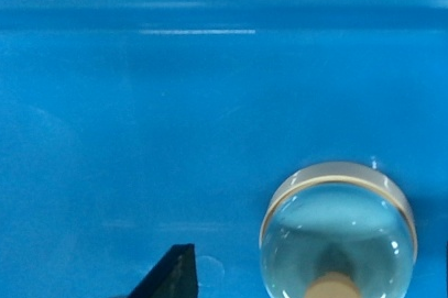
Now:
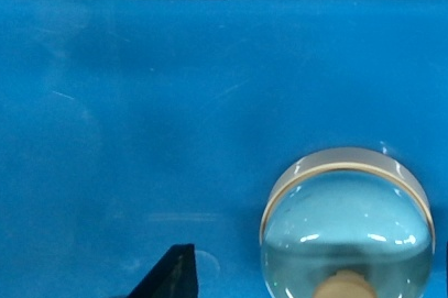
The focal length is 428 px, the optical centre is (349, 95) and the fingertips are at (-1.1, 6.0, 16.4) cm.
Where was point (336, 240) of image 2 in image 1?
[326, 245]
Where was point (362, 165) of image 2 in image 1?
[351, 178]
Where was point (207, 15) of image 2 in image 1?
[211, 47]
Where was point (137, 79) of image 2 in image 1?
[147, 102]
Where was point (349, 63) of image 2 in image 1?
[338, 87]
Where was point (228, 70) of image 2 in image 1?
[230, 94]
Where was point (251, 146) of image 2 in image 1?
[252, 161]
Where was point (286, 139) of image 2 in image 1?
[284, 154]
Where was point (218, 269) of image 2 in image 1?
[223, 273]
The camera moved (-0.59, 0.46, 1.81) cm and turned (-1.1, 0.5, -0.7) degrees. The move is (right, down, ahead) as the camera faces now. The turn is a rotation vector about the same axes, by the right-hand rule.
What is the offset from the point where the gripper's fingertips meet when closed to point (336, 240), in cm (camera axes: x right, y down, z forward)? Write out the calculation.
Match in image 1: (326, 245)
Lens distortion: small
With the camera's turn undone = (326, 245) rotated by (1.1, -0.5, 0.7) degrees = (321, 236)
Disparity in x = 321 - 336 = -15 px
Pixels from centre = 321 - 349 = -28 px
Depth = (focal length * move right - pixels from centre * move ahead) / disparity = (428 * (-0.59) - (-28) * 1.81) / (-15) = (-252.52 - (-50.68)) / (-15) = -201.84 / (-15) = 13.5 cm
Right of the camera = (x - centre x) * depth / focal length = (336 - 349) * 13.5 / 428 = -0.4 cm
Down from the camera = (y - centre y) * depth / focal length = (240 - 95) * 13.5 / 428 = 4.6 cm
From the fingertips = (right, down, depth) - fingertips = (-0.4, 4.6, 13.5) - (-1.1, 6.0, 16.4) = (0.7, -1.4, -2.9) cm
If I closed now, would that point be between the fingertips? maybe
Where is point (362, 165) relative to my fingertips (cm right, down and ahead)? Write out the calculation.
Match in image 1: (351, 178)
Lens distortion: small
With the camera's turn undone = (351, 178) rotated by (1.1, -0.5, 0.7) degrees = (346, 170)
Disparity in x = 346 - 362 = -16 px
Pixels from centre = 346 - 349 = -3 px
Depth = (focal length * move right - pixels from centre * move ahead) / disparity = (428 * (-0.59) - (-3) * 1.81) / (-16) = (-252.52 - (-5.43)) / (-16) = -247.09 / (-16) = 15.4 cm
Right of the camera = (x - centre x) * depth / focal length = (362 - 349) * 15.4 / 428 = 0.5 cm
Down from the camera = (y - centre y) * depth / focal length = (165 - 95) * 15.4 / 428 = 2.5 cm
From the fingertips = (right, down, depth) - fingertips = (0.5, 2.5, 15.4) - (-1.1, 6.0, 16.4) = (1.6, -3.5, -1.0) cm
If I closed now, would that point be between the fingertips? no
